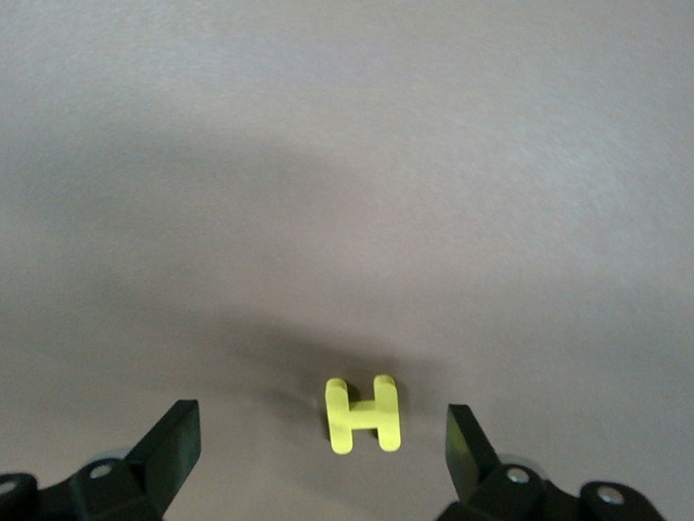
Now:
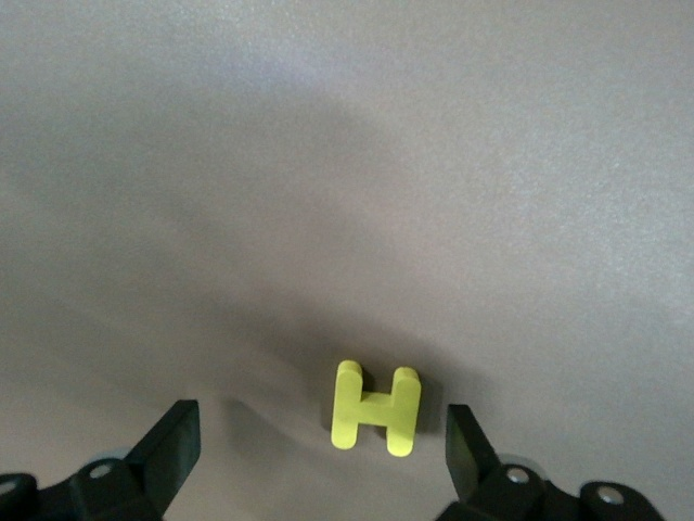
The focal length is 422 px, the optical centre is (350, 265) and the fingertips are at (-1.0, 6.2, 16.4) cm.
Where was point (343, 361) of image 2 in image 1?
[329, 380]
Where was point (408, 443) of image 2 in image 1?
[397, 438]
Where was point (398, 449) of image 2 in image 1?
[389, 445]
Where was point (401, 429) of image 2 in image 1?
[389, 427]
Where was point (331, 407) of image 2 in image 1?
[326, 419]
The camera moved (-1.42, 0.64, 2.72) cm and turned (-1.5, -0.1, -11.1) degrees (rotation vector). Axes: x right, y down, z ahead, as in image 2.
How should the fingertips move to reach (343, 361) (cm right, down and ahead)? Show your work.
Match in image 1: (329, 380)
Lens distortion: small
Corrected for the turn = (329, 380) rotated by (1.5, 0.1, 11.1) degrees = (309, 362)
Disparity in x = 309 - 343 = -34 px
Pixels from centre = 309 - 350 = -41 px
Depth = (focal length * move right - pixels from centre * move ahead) / disparity = (422 * (-1.42) - (-41) * 2.72) / (-34) = (-599.24 - (-111.52)) / (-34) = -487.72 / (-34) = 14.3 cm
Right of the camera = (x - centre x) * depth / focal length = (343 - 350) * 14.3 / 422 = -0.2 cm
Down from the camera = (y - centre y) * depth / focal length = (361 - 265) * 14.3 / 422 = 3.3 cm
From the fingertips = (right, down, depth) - fingertips = (-0.2, 3.3, 14.3) - (-1.0, 6.2, 16.4) = (0.8, -2.9, -2.1) cm
Would the fingertips close on that exact spot? no
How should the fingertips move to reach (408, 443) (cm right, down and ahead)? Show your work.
Match in image 1: (397, 438)
Lens distortion: small
Corrected for the turn = (397, 438) rotated by (1.5, 0.1, 11.1) degrees = (364, 431)
Disparity in x = 364 - 408 = -44 px
Pixels from centre = 364 - 350 = 14 px
Depth = (focal length * move right - pixels from centre * move ahead) / disparity = (422 * (-1.42) - 14 * 2.72) / (-44) = (-599.24 - 38.08) / (-44) = -637.32 / (-44) = 14.5 cm
Right of the camera = (x - centre x) * depth / focal length = (408 - 350) * 14.5 / 422 = 2.0 cm
Down from the camera = (y - centre y) * depth / focal length = (443 - 265) * 14.5 / 422 = 6.1 cm
From the fingertips = (right, down, depth) - fingertips = (2.0, 6.1, 14.5) - (-1.0, 6.2, 16.4) = (3.0, -0.1, -1.9) cm
Would the fingertips close on that exact spot? maybe
